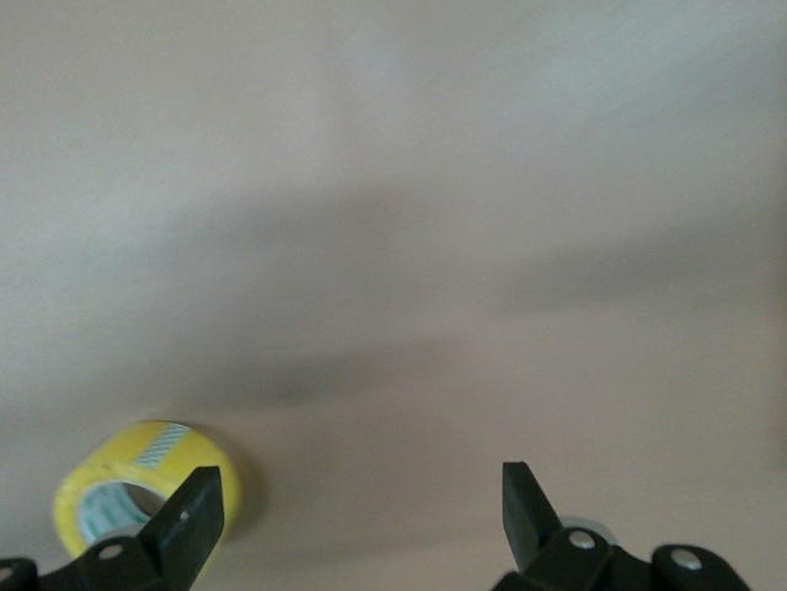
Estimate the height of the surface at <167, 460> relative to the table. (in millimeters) 48 mm
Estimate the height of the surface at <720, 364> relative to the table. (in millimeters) 0 mm
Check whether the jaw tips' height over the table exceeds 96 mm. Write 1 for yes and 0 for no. 1
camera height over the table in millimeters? 292 mm
